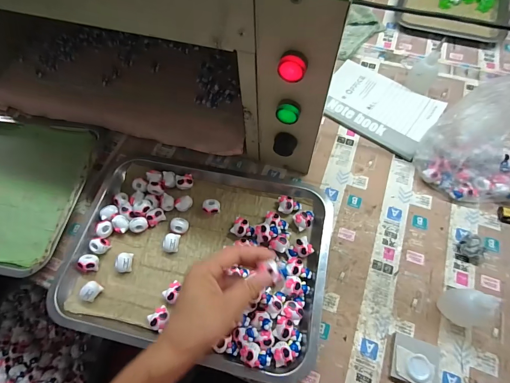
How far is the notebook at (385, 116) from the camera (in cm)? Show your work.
Edges: (332, 77), (435, 123)
Actual size ~ 20.1 cm
Size in the image = sqrt((435 - 332)**2 + (123 - 77)**2) = 113 px
Focal length ~ 310 px
Distance = focal length * actual size / size in the image = 310 * 20.1 / 113 = 55.1 cm
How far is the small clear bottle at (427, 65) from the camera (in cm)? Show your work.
Edges: (442, 39), (418, 93)
Actual size ~ 10.1 cm
Size in the image = sqrt((442 - 418)**2 + (93 - 39)**2) = 59 px
Distance = focal length * actual size / size in the image = 310 * 10.1 / 59 = 53.1 cm
